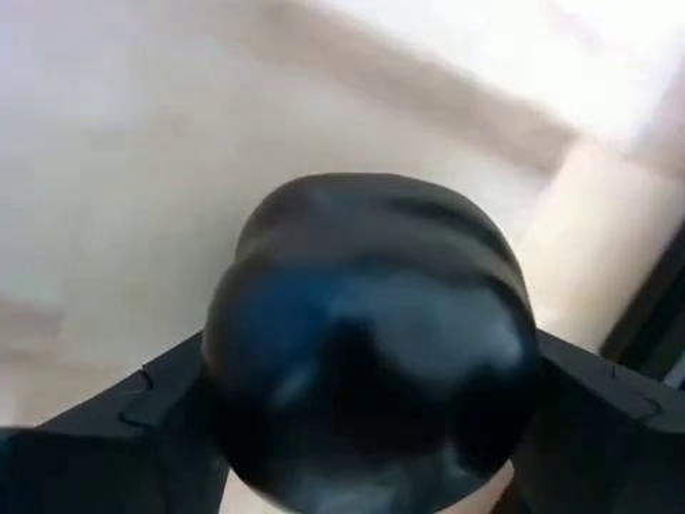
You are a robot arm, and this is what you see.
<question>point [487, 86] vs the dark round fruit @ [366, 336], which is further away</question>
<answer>point [487, 86]</answer>
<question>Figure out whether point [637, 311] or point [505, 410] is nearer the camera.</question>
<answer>point [505, 410]</answer>
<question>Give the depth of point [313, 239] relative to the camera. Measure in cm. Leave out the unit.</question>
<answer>6.9</answer>
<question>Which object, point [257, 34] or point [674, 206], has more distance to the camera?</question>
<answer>point [674, 206]</answer>
